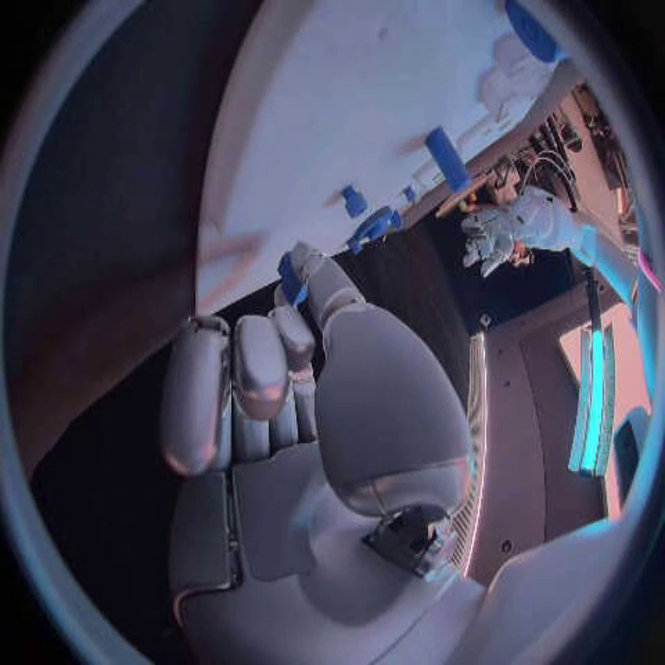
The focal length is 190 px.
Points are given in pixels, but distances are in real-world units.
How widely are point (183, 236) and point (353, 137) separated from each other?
3.46 inches

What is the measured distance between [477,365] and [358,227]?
2513mm

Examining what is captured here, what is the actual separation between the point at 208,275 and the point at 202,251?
0.081 feet

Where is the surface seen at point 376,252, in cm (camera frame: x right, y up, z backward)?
(29.2, 38.6, -106.9)

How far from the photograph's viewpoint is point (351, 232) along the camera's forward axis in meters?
0.239

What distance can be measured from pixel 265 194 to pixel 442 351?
1602 mm

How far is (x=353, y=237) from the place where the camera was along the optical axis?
26.2 cm

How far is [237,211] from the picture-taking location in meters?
0.063

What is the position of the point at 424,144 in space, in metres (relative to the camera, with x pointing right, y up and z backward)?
(0.069, 0.107, -0.096)

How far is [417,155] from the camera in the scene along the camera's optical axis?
4.55 inches

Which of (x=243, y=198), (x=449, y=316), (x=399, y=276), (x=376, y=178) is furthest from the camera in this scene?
(x=449, y=316)

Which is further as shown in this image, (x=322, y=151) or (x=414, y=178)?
(x=414, y=178)

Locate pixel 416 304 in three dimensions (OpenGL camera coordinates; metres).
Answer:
(0.624, 0.159, -1.223)

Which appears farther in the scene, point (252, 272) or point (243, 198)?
point (252, 272)

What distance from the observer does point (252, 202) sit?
65mm

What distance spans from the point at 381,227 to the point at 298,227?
0.167 m

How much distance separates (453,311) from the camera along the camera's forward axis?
1872 millimetres

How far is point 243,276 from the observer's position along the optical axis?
140mm

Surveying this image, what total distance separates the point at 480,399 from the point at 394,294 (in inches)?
60.88

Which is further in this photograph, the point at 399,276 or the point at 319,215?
the point at 399,276

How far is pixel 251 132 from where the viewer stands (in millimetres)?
38

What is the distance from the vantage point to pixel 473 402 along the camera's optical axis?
1571 mm

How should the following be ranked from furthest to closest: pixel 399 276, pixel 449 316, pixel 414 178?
pixel 449 316
pixel 399 276
pixel 414 178
